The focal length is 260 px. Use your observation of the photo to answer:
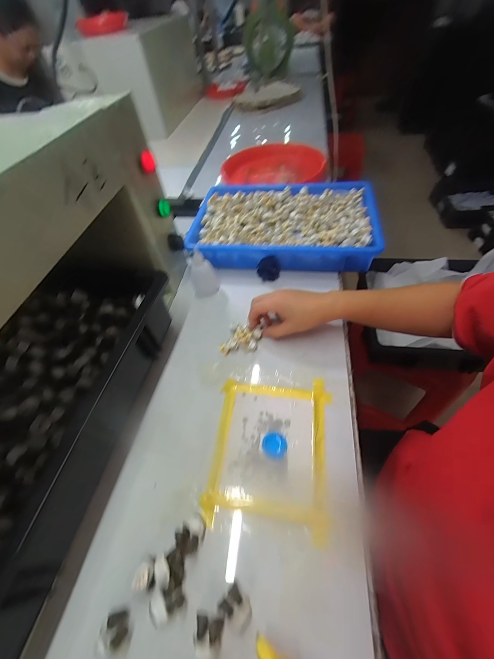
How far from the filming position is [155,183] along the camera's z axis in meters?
0.40

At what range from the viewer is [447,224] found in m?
1.78

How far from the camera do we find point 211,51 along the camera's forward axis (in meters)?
1.74

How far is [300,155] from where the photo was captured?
795 mm

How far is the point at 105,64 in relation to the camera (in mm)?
931

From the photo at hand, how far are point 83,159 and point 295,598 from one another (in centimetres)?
48.4

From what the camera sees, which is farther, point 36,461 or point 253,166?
point 253,166

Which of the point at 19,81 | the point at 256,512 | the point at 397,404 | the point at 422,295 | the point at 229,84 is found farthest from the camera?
the point at 229,84

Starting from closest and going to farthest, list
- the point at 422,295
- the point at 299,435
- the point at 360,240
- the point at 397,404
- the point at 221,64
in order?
the point at 299,435
the point at 422,295
the point at 360,240
the point at 397,404
the point at 221,64

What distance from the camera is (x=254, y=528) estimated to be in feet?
0.92

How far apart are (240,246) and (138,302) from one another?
0.21 meters

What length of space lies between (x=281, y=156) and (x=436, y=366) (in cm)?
73.8

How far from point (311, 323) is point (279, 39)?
2.10 m

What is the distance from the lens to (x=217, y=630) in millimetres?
230

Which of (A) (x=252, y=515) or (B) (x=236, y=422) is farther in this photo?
(B) (x=236, y=422)

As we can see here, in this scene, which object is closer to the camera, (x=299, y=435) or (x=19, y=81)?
(x=299, y=435)

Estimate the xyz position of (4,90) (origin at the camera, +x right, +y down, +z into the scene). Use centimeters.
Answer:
(-111.9, -110.0, 118.9)

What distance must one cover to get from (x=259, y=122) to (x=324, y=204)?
3.349ft

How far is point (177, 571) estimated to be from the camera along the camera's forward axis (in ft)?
0.82

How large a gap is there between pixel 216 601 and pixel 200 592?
0.02m

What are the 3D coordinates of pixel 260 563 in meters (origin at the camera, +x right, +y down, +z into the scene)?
(0.014, 0.239, 0.263)

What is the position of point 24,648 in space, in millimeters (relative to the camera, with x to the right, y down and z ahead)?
(-233, 334, 270)

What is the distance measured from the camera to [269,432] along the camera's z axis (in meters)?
0.33
